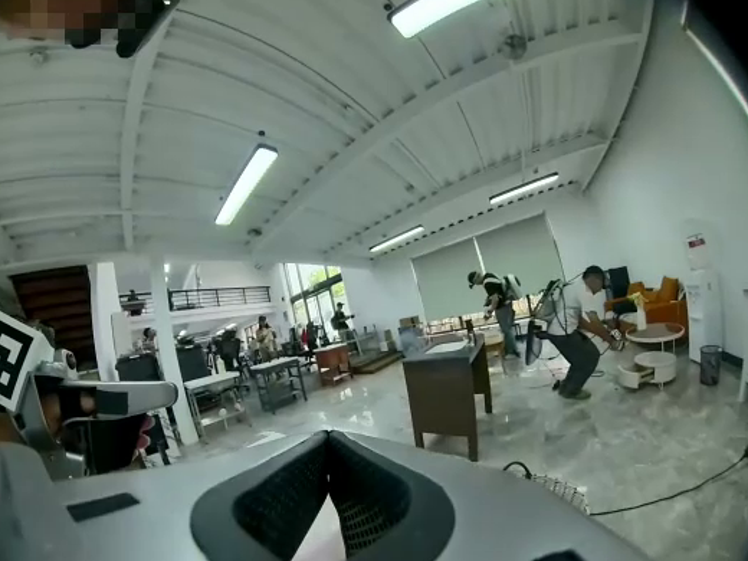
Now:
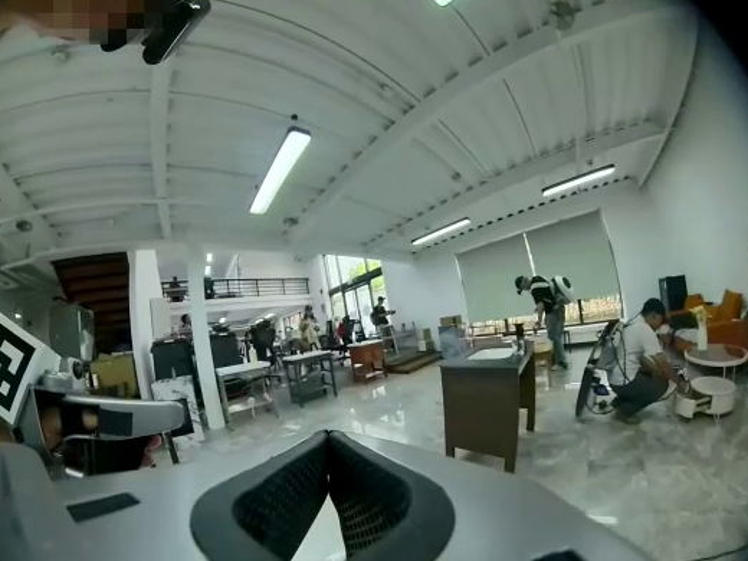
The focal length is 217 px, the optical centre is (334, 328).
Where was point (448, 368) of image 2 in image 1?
[409, 363]
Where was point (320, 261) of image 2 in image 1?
[280, 269]
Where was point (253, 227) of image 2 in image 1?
[216, 238]
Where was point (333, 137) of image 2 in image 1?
[296, 152]
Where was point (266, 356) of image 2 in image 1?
[234, 366]
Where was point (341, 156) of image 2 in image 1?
[304, 170]
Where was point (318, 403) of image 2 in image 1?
[289, 409]
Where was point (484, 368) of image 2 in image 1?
[440, 360]
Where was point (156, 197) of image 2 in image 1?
[121, 208]
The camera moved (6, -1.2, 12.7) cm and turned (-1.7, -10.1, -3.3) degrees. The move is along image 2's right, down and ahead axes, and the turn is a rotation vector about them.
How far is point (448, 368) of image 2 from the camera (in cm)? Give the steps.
Match in image 1: (409, 363)
Lens distortion: too large to triangulate
Depth by eye: about 123.6 cm
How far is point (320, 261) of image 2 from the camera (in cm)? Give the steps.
Match in image 1: (280, 269)
Lens distortion: small
With the camera's turn undone = (280, 269) rotated by (1.7, 10.1, 3.3) degrees = (323, 262)
Disparity in x = 323 - 320 = 3 px, too small to triangulate
Depth by eye: about 538.8 cm
